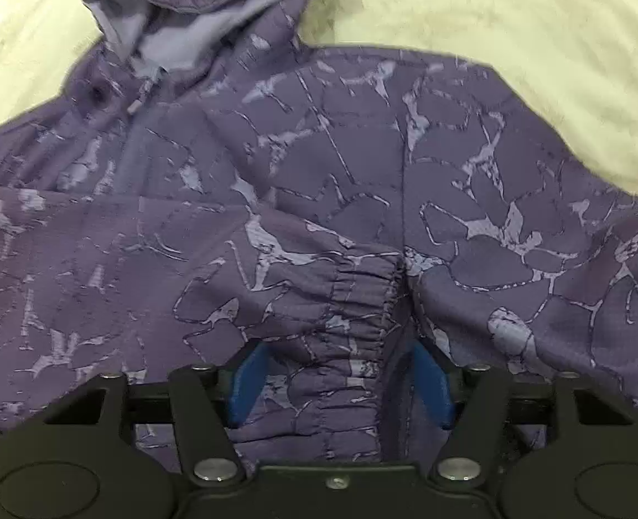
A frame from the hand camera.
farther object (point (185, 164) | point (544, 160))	point (185, 164)
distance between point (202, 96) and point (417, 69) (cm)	12.5
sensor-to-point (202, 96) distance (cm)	22.4
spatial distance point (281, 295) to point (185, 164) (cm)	12.0
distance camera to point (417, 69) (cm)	19.7
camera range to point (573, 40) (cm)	18.9
